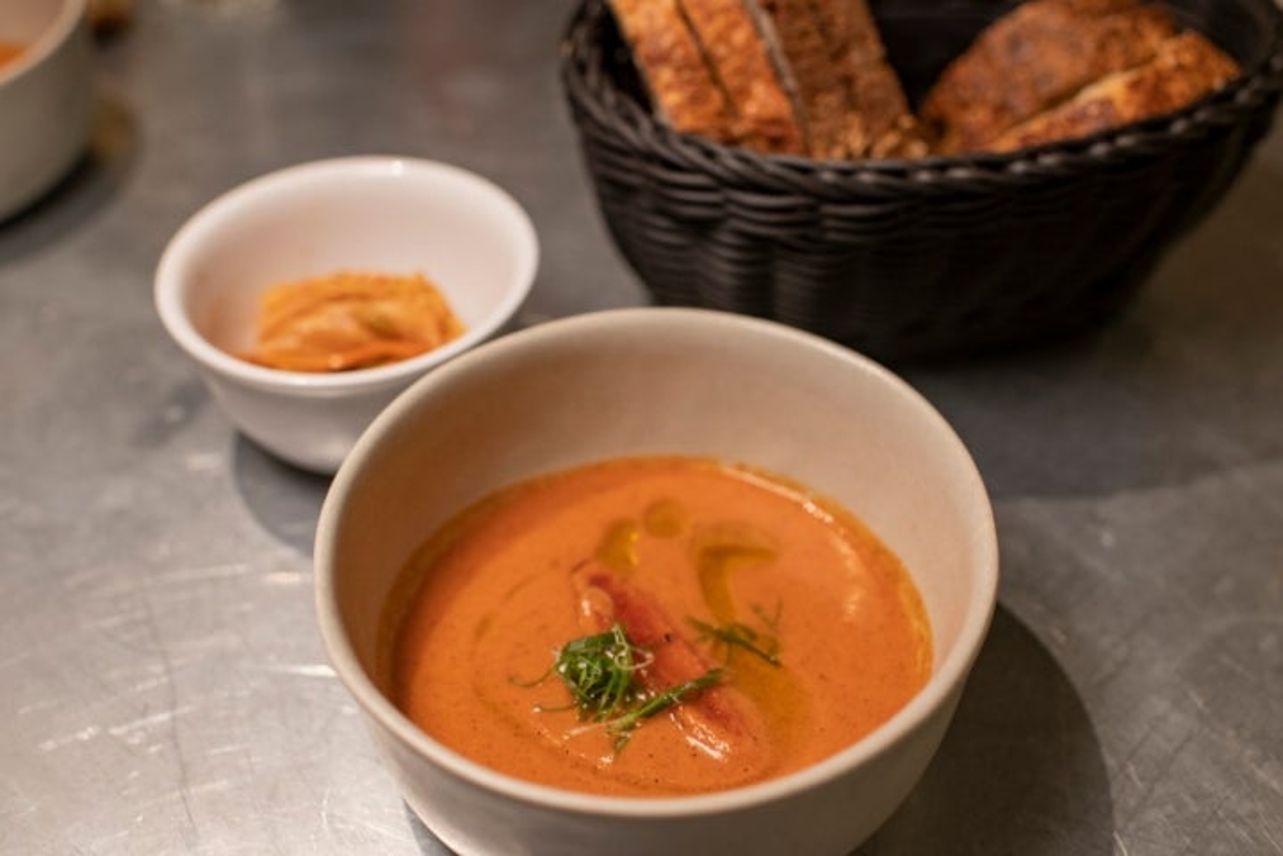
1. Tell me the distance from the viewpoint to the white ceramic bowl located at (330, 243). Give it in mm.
592 millimetres.
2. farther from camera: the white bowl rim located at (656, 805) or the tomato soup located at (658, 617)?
The tomato soup.
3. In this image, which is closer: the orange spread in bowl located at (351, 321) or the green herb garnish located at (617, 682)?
The green herb garnish.
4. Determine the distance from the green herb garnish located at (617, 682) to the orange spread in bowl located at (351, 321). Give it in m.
0.149 metres.
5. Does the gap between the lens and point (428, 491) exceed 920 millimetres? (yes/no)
No.
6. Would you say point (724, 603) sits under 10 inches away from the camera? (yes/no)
No.
